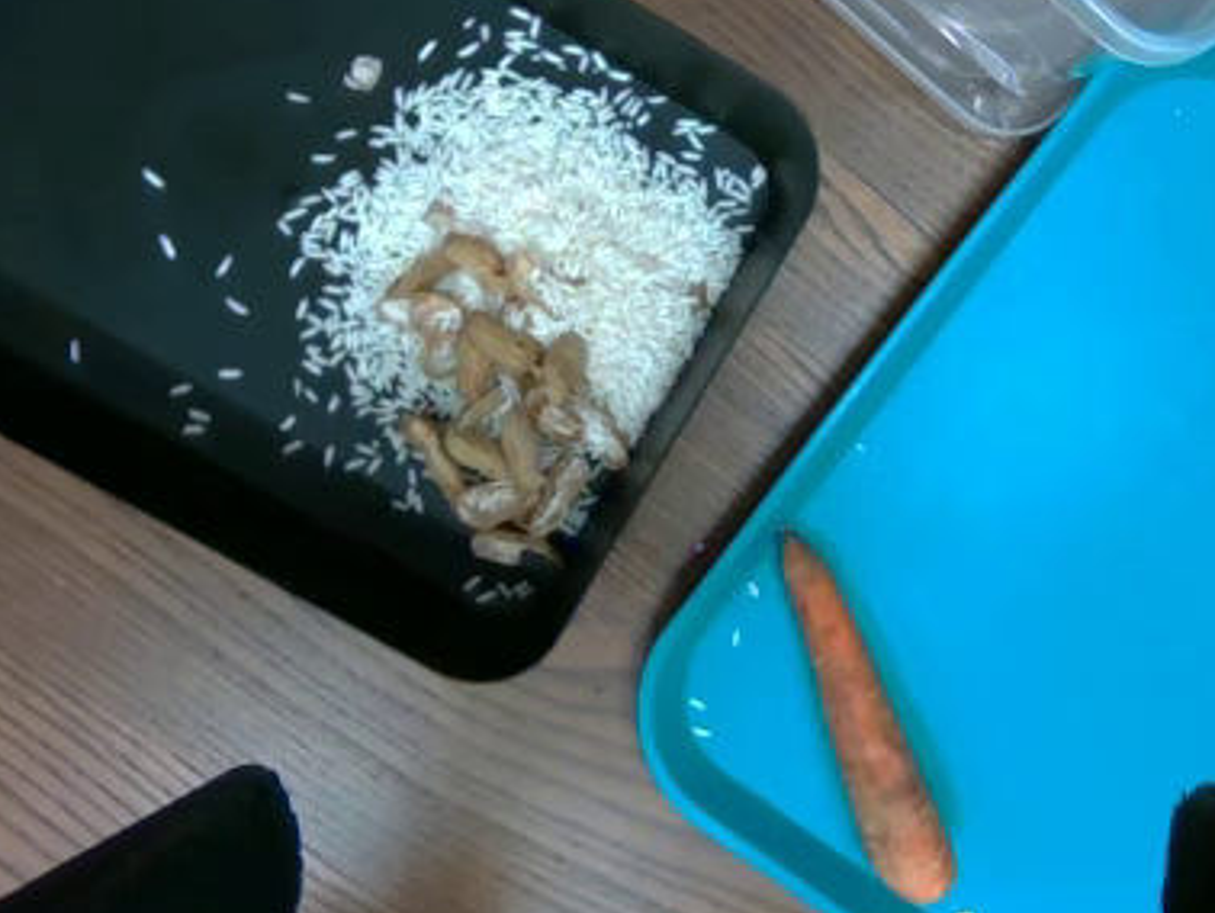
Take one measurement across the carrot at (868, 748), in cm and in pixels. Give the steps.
True size ≈ 12.2 cm
Endpoints: (784, 539), (929, 900)
Size in the image = √((929 - 784)² + (900 - 539)²) = 389 px
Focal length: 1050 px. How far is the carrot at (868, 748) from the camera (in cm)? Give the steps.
Depth = focal length · true size / size in the image = 1050 · 12.2 / 389 = 32.9 cm
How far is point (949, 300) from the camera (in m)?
0.321
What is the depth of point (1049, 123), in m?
0.316
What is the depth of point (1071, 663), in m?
0.345
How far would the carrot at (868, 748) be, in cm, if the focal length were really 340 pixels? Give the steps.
Depth = focal length · true size / size in the image = 340 · 12.2 / 389 = 10.7 cm
